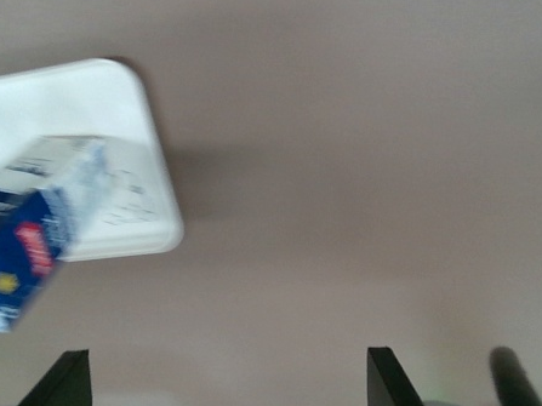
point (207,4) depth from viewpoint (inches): 16.4
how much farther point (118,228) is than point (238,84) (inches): 3.3
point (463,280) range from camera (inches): 20.8
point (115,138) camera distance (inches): 18.9
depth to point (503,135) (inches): 17.6
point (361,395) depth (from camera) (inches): 24.8
